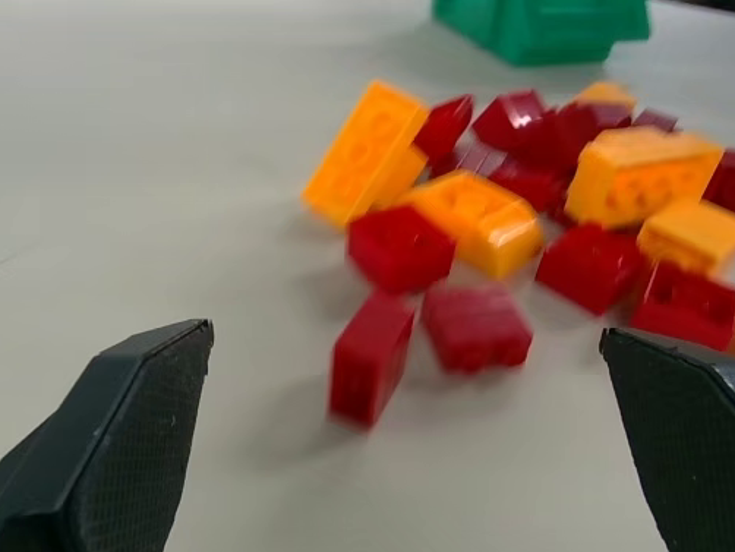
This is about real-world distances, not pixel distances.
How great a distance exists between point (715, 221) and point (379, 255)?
0.149 meters

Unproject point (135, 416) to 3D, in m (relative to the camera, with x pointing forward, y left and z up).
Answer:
(0.068, 0.028, -0.017)

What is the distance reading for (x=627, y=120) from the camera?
0.311 m

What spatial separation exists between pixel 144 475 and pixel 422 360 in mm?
145

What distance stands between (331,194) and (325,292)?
0.046 metres

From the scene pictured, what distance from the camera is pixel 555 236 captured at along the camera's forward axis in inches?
10.83

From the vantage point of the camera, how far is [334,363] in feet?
0.561

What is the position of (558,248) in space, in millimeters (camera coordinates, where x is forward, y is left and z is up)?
(239, -79, 11)

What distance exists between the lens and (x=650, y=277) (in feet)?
0.737

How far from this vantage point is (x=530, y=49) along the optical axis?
0.464 metres

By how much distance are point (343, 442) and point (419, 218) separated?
9.9 cm

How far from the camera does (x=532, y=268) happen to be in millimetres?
253

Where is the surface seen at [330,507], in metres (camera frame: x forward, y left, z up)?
(0.157, 0.010, -0.065)

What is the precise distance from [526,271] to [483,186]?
42mm

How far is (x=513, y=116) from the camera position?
307 millimetres

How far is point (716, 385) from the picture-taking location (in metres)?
0.071

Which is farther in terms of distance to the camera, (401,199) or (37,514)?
(401,199)

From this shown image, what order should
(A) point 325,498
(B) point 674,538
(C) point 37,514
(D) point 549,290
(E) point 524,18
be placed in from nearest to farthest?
1. (C) point 37,514
2. (B) point 674,538
3. (A) point 325,498
4. (D) point 549,290
5. (E) point 524,18

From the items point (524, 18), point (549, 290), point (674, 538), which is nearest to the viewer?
point (674, 538)

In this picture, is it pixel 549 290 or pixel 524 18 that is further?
pixel 524 18

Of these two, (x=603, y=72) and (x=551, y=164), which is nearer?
(x=551, y=164)

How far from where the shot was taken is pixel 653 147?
26.0 cm

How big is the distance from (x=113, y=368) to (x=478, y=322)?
0.143 metres
